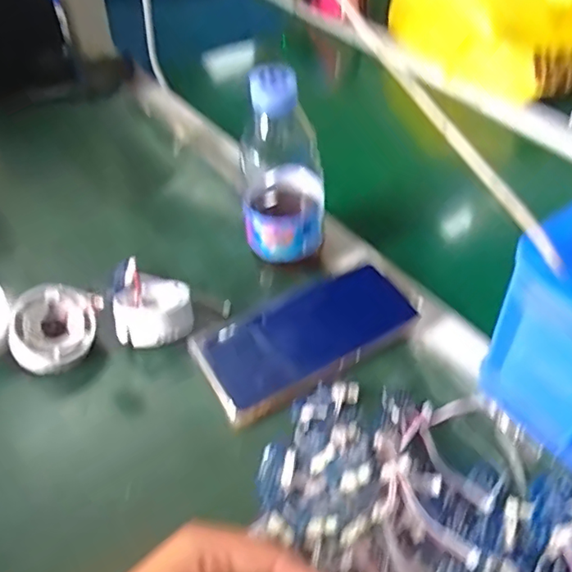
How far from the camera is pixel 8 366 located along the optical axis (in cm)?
43.4

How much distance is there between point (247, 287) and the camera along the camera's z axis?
0.48 m

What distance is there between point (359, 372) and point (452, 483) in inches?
3.92

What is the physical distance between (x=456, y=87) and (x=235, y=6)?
552 millimetres

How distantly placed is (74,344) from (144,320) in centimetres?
5.3

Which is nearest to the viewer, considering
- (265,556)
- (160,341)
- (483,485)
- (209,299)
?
(265,556)

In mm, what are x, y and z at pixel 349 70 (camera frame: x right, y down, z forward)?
(107, -360, 953)

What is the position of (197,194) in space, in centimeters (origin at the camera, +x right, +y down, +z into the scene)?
(-8.7, -9.1, 57.6)

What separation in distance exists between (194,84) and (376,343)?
0.98m

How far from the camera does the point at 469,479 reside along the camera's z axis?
35.7 centimetres

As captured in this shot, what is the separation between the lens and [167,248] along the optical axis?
498 mm

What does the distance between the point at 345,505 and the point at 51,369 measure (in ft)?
0.73

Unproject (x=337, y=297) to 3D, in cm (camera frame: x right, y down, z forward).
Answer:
(4.3, 0.9, 47.3)

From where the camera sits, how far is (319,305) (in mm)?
473

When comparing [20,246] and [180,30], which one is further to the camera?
[180,30]

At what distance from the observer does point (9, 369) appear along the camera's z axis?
0.43 metres

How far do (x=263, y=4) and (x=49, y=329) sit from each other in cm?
92.8

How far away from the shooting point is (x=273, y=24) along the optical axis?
46.56 inches

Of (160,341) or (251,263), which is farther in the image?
(251,263)

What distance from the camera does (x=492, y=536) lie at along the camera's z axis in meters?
0.33

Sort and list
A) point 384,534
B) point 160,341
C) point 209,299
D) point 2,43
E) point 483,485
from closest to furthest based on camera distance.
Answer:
1. point 384,534
2. point 483,485
3. point 160,341
4. point 209,299
5. point 2,43

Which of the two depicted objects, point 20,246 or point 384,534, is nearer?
point 384,534

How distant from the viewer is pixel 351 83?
97.4 cm
